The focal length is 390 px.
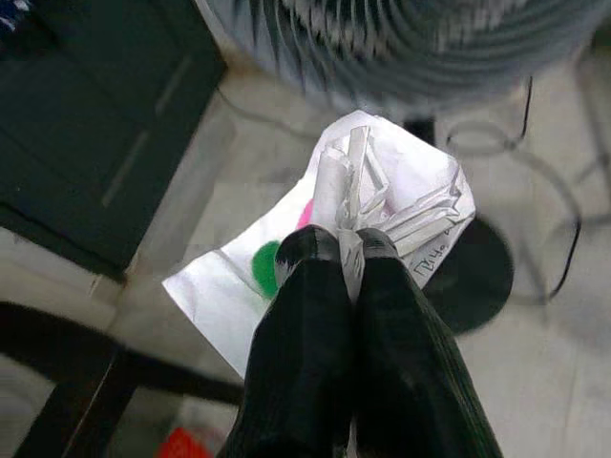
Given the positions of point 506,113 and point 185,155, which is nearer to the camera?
point 506,113

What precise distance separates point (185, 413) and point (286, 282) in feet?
2.775

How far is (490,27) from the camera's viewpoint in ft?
0.771

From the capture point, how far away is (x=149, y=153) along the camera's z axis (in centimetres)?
102.0

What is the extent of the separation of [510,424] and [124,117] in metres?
1.010

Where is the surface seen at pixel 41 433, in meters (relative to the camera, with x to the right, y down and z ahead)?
(-0.272, 0.217, 0.402)

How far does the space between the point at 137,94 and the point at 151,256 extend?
40.8 cm

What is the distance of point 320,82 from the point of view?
274 millimetres

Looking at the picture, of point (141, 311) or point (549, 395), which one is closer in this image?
point (549, 395)

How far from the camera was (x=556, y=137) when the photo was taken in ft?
2.609

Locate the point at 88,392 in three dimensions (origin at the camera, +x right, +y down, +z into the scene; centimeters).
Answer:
(-22.9, 17.9, 41.0)

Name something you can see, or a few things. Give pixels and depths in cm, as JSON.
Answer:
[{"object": "crumpled white paper", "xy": [382, 204], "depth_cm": 12.1}]

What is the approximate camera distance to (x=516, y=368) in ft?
2.071

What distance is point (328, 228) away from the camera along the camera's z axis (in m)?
0.098

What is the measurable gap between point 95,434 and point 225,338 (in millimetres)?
413

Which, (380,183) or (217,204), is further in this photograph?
(217,204)

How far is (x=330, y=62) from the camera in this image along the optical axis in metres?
0.267

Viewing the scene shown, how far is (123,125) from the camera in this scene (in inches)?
37.28
